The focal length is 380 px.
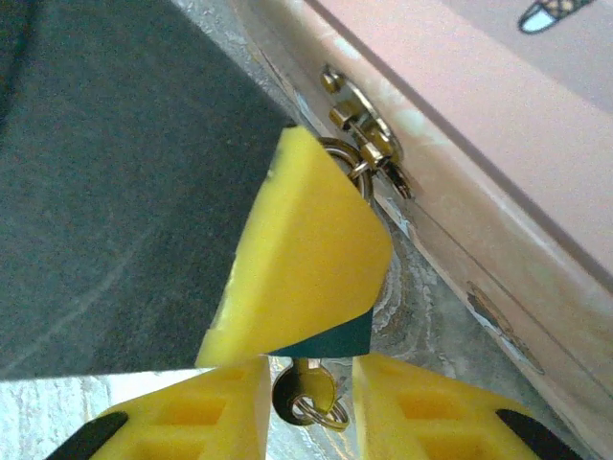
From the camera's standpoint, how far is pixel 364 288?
0.068m

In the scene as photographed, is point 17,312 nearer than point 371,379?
Yes

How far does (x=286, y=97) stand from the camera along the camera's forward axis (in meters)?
0.161

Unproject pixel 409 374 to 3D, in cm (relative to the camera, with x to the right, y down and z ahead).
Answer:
(2.1, 3.0, 7.7)

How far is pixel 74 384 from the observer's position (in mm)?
160

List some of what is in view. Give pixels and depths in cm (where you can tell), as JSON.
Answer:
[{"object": "pink tin", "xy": [498, 201]}, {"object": "small brassy key", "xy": [308, 391], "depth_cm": 8.6}, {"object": "brass hasp", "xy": [359, 144]}, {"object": "dark teal padlock", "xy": [335, 337], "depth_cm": 7.6}]

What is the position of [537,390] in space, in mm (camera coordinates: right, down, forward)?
(73, 51, 118)

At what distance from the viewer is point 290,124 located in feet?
0.162

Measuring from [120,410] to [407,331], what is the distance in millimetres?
96

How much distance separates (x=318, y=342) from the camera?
75 mm

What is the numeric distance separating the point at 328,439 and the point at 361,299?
87mm

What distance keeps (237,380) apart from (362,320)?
1.13 inches

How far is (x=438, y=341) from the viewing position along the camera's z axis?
0.426ft

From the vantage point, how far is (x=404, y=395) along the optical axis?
7.1cm

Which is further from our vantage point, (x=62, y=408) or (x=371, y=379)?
(x=62, y=408)

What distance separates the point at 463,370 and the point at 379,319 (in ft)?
0.105

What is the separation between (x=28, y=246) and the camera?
4.4 cm

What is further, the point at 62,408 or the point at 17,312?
the point at 62,408
